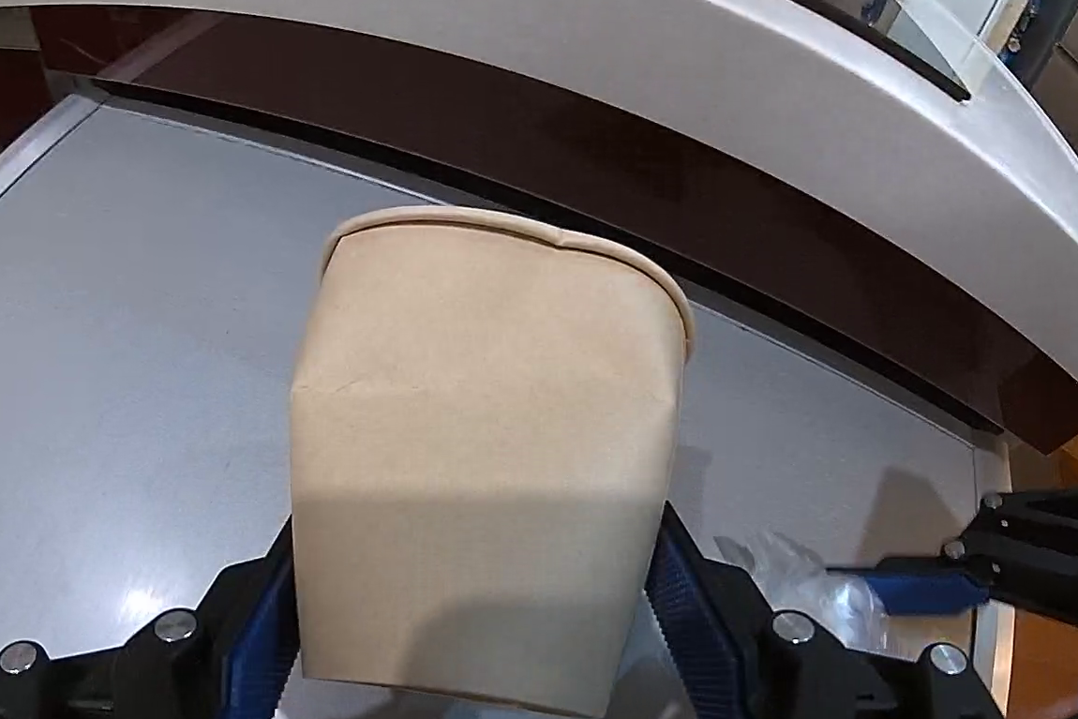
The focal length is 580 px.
Does the brown paper cup stretch wider than 10 centimetres? (Y/N) N
What's the range from the camera to the grey counter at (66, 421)? 15.9 centimetres
Estimate the camera's range to the wrap. 13.7 centimetres
